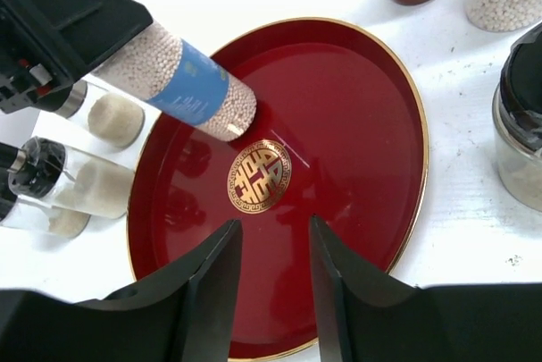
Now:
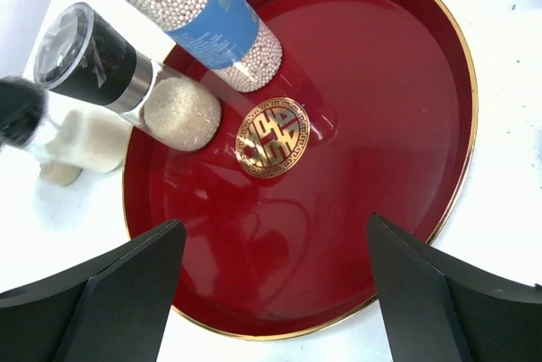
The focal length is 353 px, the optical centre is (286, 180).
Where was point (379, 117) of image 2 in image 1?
[350, 150]
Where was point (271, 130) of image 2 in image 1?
[258, 169]
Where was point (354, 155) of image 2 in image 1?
[331, 185]
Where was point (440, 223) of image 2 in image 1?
[406, 237]
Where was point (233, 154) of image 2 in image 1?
[225, 194]
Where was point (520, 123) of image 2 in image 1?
[467, 146]
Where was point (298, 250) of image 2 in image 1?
[289, 276]
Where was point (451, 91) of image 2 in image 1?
[408, 123]
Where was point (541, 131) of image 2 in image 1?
[485, 151]
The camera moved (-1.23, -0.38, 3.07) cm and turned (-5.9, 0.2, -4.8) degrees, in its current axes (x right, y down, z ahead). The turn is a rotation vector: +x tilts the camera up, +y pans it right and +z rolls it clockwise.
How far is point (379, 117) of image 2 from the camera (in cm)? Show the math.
In image 1: (350, 150)
Lens distortion: small
With the camera's turn undone = (350, 150) rotated by (5.9, -0.2, 4.8) degrees = (353, 119)
Parallax in x = 353 - 379 = -26 px
Pixels from centre = 353 - 286 = 67 px
Depth = (focal length × move right - pixels from centre × move ahead) / parallax = (353 × (-1.23) - 67 × 3.07) / (-26) = (-434.19 - 205.69) / (-26) = -639.88 / (-26) = 24.6 cm
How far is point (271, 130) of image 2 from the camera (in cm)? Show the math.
In image 1: (258, 169)
Lens distortion: small
With the camera's turn undone = (258, 169) rotated by (5.9, -0.2, 4.8) degrees = (259, 130)
Parallax in x = 259 - 271 = -12 px
Pixels from centre = 259 - 286 = -27 px
Depth = (focal length × move right - pixels from centre × move ahead) / parallax = (353 × (-1.23) - (-27) × 3.07) / (-12) = (-434.19 - (-82.89)) / (-12) = -351.3 / (-12) = 29.3 cm
